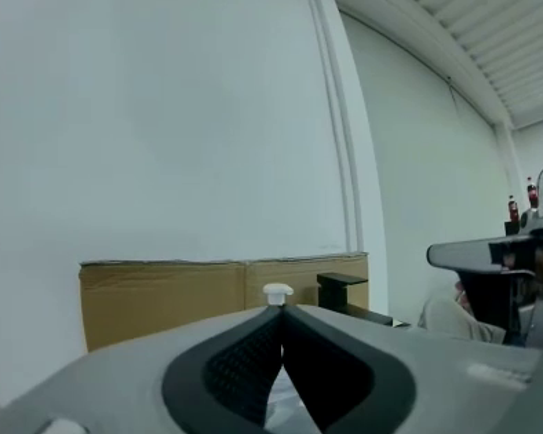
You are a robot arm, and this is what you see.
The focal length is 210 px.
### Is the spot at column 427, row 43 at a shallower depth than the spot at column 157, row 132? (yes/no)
No.

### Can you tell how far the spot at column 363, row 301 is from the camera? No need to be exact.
Roughly 47 cm.

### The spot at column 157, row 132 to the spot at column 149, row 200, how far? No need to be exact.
Roughly 15 cm.

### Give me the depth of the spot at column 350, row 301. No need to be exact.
Roughly 45 cm.

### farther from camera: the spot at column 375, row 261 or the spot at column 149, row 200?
The spot at column 375, row 261.

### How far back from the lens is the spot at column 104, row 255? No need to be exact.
Roughly 33 cm.

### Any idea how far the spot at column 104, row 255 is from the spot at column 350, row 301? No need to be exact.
Roughly 52 cm.

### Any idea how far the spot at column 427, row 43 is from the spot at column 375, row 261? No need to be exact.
Roughly 209 cm.

